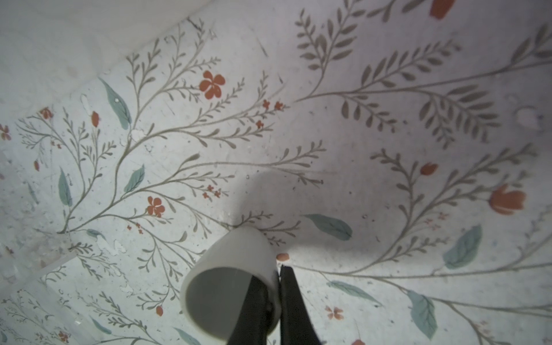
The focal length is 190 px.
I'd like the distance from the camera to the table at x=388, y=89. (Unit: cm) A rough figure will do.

8

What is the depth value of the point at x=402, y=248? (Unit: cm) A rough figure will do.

10

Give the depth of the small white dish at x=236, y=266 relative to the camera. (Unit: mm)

83

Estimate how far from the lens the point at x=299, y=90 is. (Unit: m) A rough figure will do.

0.09

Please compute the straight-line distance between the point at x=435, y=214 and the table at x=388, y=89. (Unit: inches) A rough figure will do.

2

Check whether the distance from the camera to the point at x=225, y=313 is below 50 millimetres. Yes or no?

no

